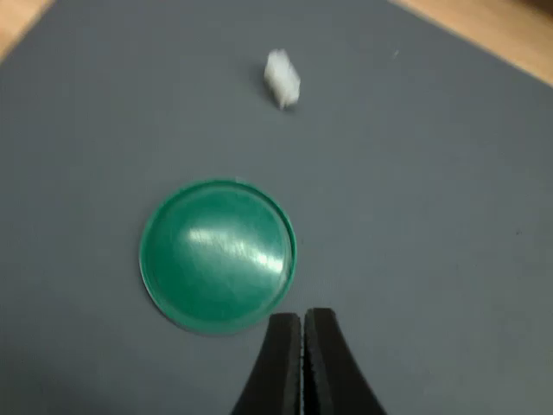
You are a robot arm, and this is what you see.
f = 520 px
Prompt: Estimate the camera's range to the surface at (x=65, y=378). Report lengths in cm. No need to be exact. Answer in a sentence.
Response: The distance from the camera to the surface at (x=65, y=378) is 28 cm.

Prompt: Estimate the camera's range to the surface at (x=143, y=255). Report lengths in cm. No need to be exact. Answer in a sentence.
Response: The distance from the camera to the surface at (x=143, y=255) is 30 cm.

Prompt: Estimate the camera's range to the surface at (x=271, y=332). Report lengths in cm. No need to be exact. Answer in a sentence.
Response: The distance from the camera to the surface at (x=271, y=332) is 15 cm.

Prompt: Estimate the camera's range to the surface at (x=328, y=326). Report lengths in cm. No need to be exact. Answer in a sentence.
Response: The distance from the camera to the surface at (x=328, y=326) is 16 cm.

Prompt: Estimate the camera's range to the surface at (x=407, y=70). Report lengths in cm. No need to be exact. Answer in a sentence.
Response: The distance from the camera to the surface at (x=407, y=70) is 35 cm.

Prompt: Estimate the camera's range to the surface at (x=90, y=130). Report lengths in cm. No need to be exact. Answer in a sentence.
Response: The distance from the camera to the surface at (x=90, y=130) is 32 cm.

